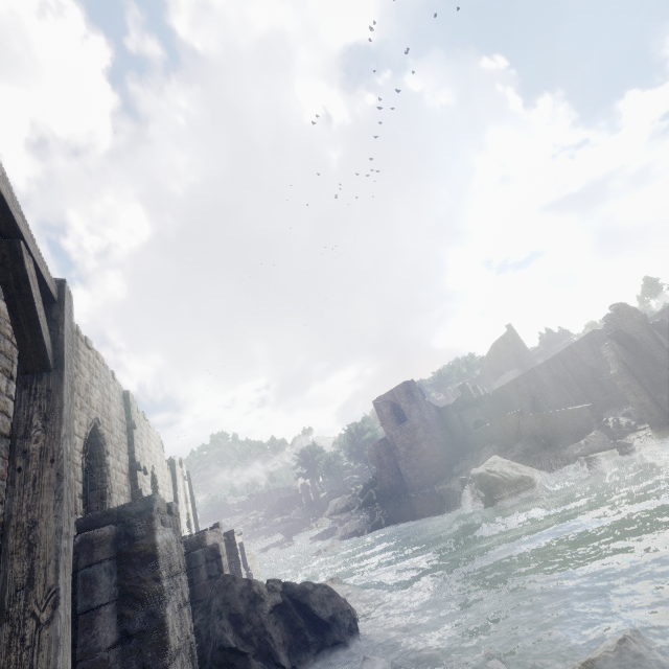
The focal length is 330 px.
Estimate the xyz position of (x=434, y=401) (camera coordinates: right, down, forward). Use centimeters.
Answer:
(2378, 1606, 7969)

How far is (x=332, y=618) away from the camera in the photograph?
8523mm

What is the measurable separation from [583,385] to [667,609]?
32.5 metres

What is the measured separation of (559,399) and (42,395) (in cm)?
4364

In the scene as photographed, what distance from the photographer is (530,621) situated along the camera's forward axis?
888cm

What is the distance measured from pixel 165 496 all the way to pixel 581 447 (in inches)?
1050

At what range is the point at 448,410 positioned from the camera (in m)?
40.6

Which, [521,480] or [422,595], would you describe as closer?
[422,595]

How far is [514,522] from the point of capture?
19.2 metres

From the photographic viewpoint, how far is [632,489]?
1625cm

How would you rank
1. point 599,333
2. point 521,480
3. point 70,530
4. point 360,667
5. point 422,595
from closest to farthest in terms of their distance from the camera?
point 70,530
point 360,667
point 422,595
point 521,480
point 599,333

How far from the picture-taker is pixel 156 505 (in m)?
5.55

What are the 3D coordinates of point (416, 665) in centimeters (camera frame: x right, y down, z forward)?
(179, 720, 728)

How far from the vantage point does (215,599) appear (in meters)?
8.57

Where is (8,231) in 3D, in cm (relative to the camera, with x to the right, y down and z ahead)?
(-215, -68, 221)

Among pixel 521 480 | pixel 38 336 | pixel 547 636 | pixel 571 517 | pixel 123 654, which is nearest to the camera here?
pixel 38 336

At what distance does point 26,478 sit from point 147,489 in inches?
659

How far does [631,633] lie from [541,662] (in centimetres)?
210

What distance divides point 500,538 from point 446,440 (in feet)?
67.8

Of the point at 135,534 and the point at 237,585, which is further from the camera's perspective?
the point at 237,585

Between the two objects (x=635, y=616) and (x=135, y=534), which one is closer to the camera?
(x=135, y=534)

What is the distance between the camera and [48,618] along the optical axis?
1.89 m

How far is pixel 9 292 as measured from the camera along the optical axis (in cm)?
231
